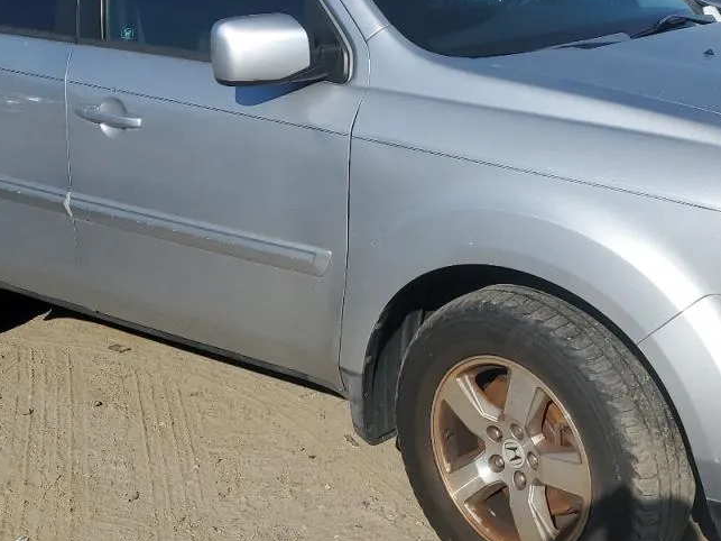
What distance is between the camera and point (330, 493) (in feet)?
12.4

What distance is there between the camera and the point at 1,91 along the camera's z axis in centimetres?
399

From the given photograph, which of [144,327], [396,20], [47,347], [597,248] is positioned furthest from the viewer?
[47,347]

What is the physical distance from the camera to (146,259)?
3.73 meters

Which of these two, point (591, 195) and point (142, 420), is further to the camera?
point (142, 420)

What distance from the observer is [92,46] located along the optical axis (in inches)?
148

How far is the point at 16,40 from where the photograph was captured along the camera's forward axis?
3982 mm

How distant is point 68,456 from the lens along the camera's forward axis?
411 cm

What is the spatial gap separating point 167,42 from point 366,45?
77 cm

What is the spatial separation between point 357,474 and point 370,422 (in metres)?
0.57

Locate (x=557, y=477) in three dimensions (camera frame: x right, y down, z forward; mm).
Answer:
(501, 521, 2963)

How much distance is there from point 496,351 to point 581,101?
2.15 feet

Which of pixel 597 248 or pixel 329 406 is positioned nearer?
pixel 597 248

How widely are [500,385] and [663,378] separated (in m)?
0.58

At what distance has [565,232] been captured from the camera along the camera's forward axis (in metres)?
2.70

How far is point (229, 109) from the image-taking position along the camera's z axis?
3344 mm

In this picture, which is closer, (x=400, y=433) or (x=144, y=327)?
(x=400, y=433)

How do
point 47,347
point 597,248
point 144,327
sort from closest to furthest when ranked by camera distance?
point 597,248 → point 144,327 → point 47,347

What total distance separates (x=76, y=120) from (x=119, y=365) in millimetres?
1389

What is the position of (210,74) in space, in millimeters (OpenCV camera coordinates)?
(-442, -578, 3422)

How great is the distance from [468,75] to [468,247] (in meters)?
0.45

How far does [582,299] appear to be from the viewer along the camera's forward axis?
8.99 feet

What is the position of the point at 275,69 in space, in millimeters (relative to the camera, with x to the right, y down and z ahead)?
(-221, -523, 3002)
